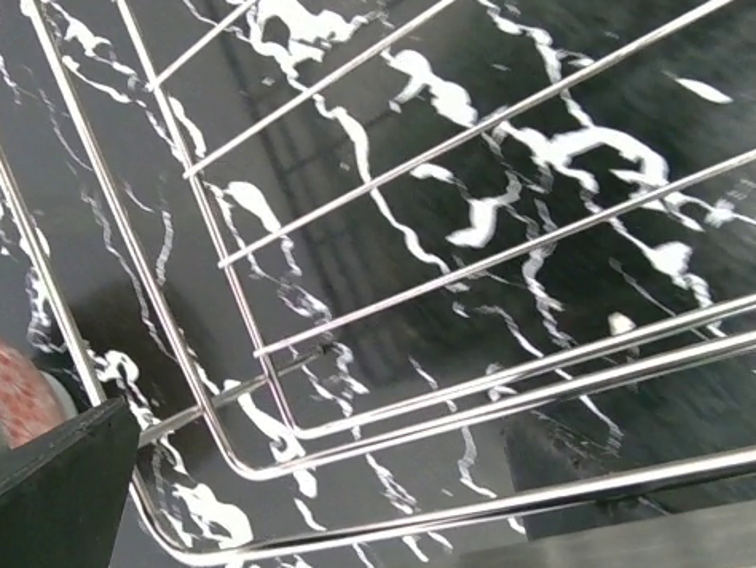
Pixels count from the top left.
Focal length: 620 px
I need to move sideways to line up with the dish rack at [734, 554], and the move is 48 mm to the right.
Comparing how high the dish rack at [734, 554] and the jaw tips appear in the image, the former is lower.
